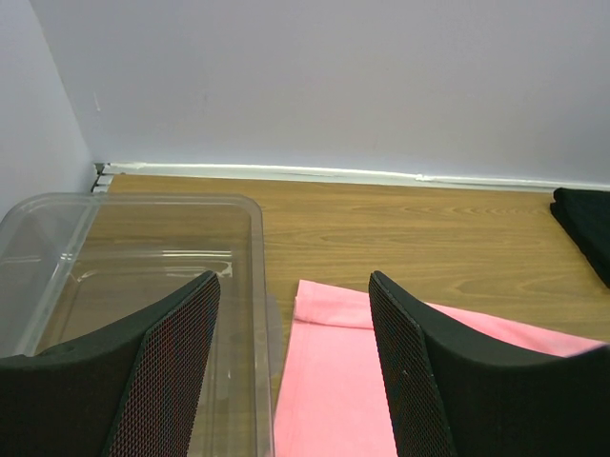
[request] How far the fingers are from the cloth located at (331, 413)? Measure in inches. Tell me briefly.
[reply] Roughly 12.9 in.
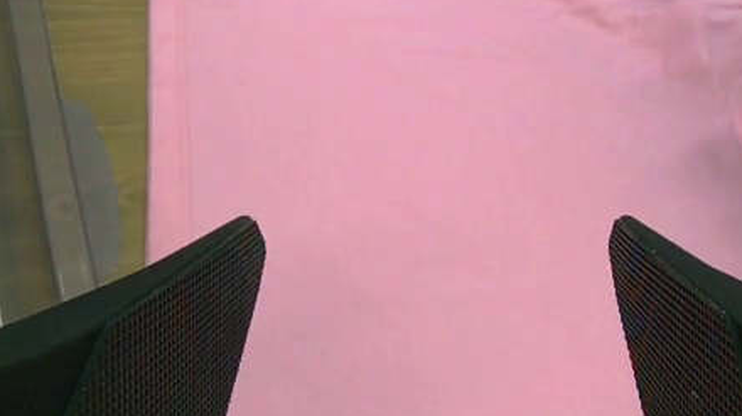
[request] How far the fingers are from the pink t-shirt located at (434, 135)? Measure in inches. Tell me briefly.
[reply] Roughly 13.8 in.
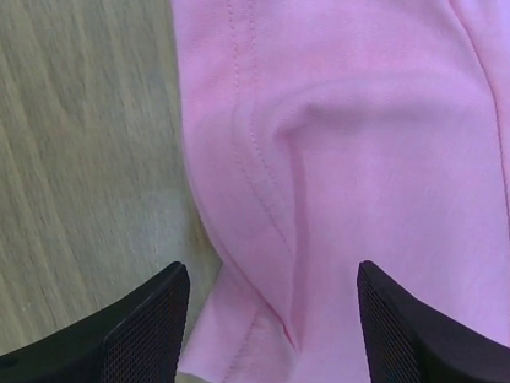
[request] How far the fingers are from the cloth located at (437, 98)? Measure in inches. Tell me briefly.
[reply] Roughly 3.1 in.
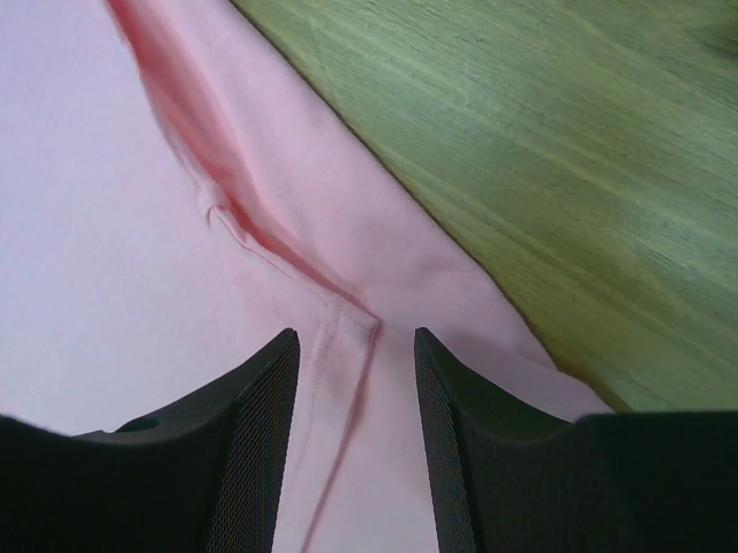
[request] How far the fingers are from the cloth located at (193, 210)? Measure in inches. Tell me briefly.
[reply] Roughly 4.8 in.
